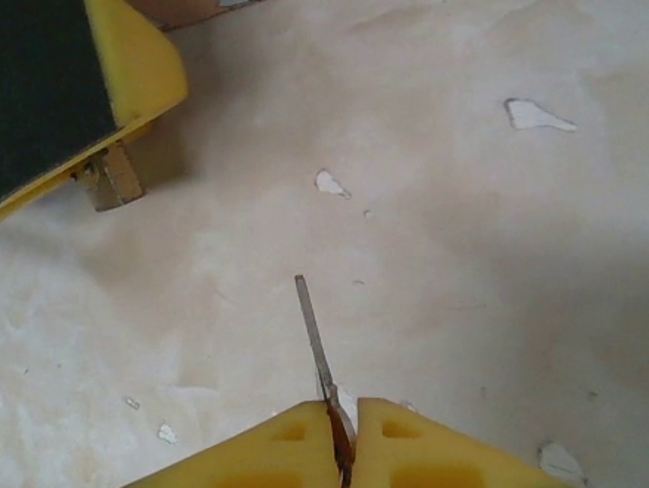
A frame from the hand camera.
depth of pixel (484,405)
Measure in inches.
about 4.8 in
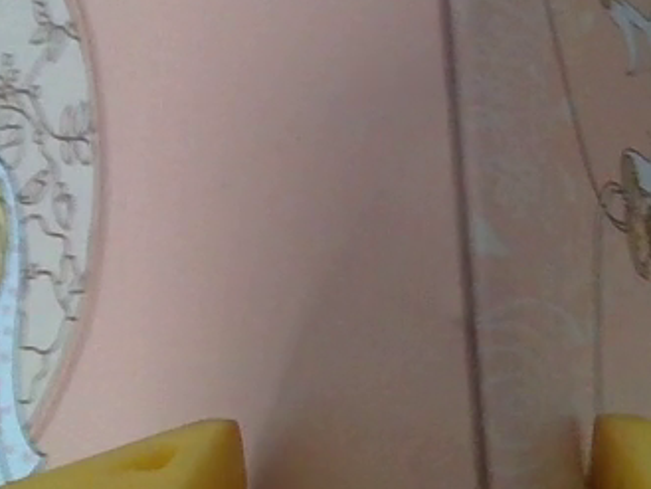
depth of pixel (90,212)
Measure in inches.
about 5.0 in
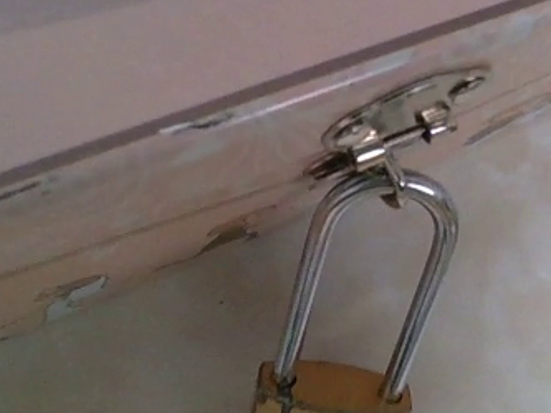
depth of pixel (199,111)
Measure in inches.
about 2.6 in
